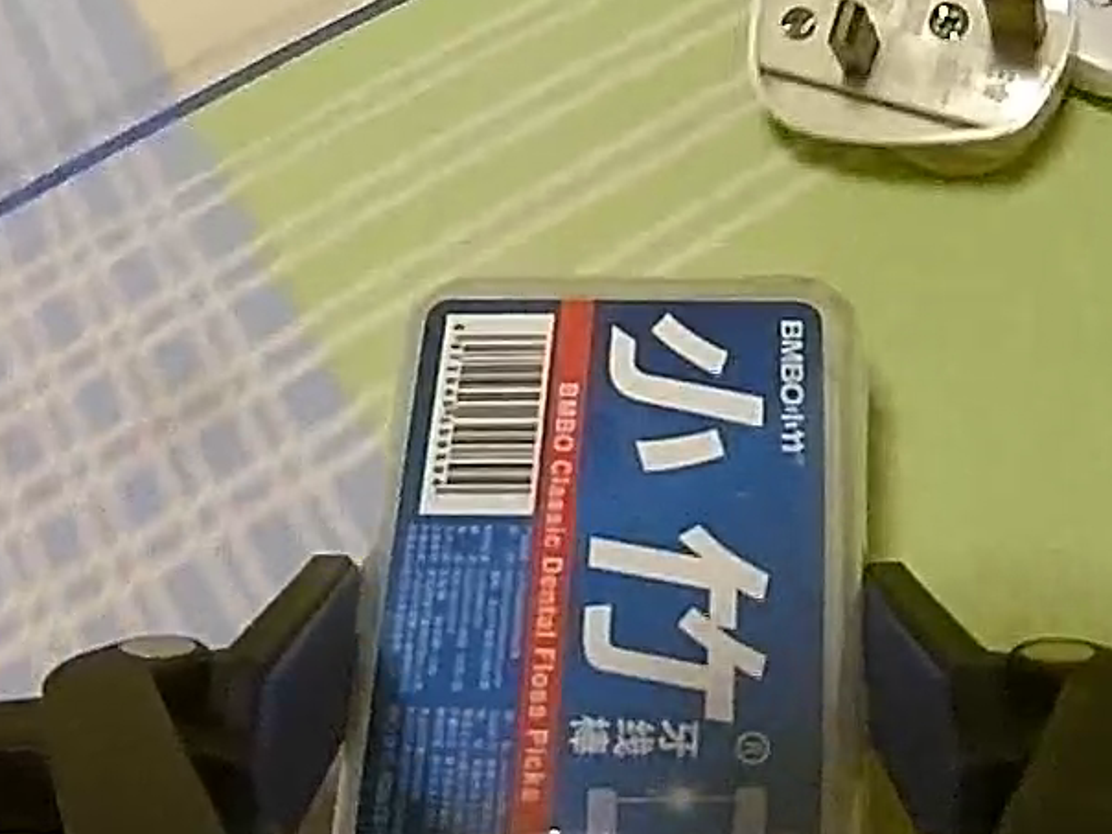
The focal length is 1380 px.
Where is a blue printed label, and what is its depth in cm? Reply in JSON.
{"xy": [593, 741], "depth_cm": 13.2}
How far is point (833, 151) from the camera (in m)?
0.223
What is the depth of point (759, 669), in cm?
13.5
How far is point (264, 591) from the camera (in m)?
0.186
